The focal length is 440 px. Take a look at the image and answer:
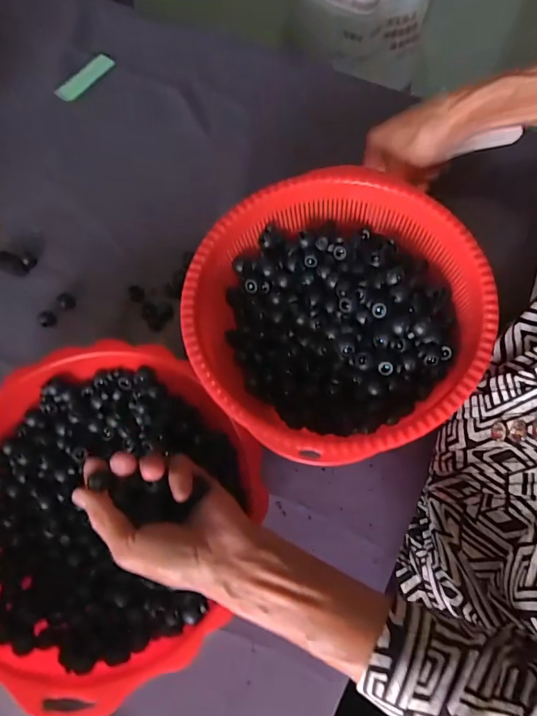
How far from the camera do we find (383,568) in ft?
1.103

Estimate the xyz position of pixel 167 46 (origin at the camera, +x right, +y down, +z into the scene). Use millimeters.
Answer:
(-115, -363, 589)

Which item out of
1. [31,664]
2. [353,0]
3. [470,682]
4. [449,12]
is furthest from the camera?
[449,12]

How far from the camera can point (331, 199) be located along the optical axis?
1.329 ft

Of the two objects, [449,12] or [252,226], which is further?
[449,12]

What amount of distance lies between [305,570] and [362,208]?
30.6 cm

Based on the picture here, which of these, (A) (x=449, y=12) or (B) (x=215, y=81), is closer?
(B) (x=215, y=81)

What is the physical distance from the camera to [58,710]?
265 mm

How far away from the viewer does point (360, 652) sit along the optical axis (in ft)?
0.774

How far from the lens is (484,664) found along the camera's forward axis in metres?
0.226

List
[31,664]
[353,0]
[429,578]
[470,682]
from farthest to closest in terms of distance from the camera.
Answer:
[353,0] > [429,578] > [31,664] > [470,682]

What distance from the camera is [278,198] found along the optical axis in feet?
1.311

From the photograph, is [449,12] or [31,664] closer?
[31,664]

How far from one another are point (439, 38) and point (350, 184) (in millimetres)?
1857

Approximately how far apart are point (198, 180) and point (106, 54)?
0.203 metres

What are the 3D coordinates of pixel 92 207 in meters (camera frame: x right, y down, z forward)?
(-0.191, -0.159, 0.529)

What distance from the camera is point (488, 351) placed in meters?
0.318

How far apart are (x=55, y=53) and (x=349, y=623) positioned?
0.721 meters

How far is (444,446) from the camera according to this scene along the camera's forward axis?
352mm

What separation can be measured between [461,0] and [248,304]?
77.52 inches

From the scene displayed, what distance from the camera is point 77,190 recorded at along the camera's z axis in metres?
0.542

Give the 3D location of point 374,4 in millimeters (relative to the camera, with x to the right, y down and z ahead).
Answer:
(184, -579, 812)

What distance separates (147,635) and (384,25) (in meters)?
0.998
